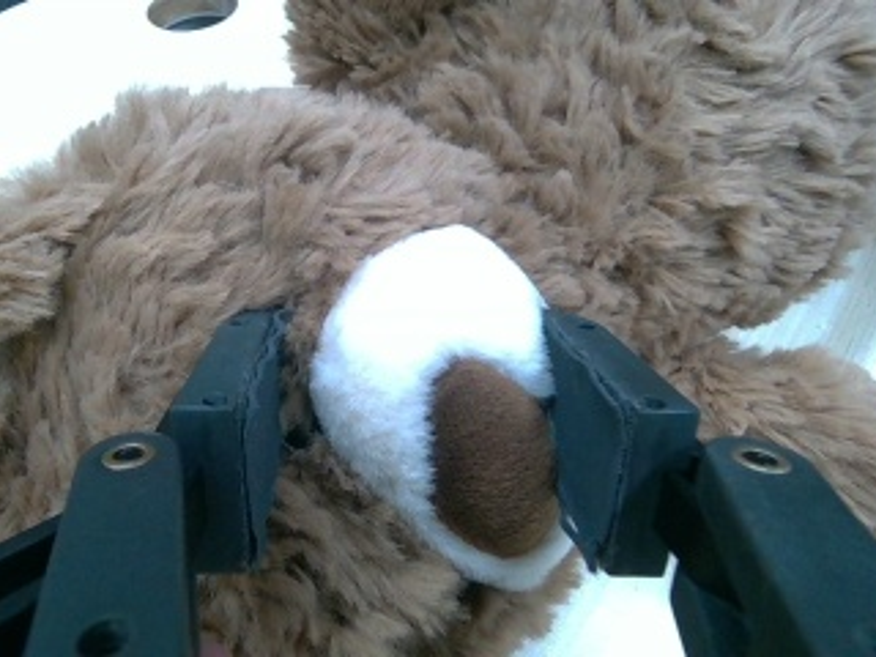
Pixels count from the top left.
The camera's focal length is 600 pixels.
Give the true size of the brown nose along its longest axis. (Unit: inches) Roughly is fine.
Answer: 1 inch.
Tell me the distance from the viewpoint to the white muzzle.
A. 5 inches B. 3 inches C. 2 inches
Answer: B. 3 inches
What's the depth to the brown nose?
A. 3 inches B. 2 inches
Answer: A. 3 inches
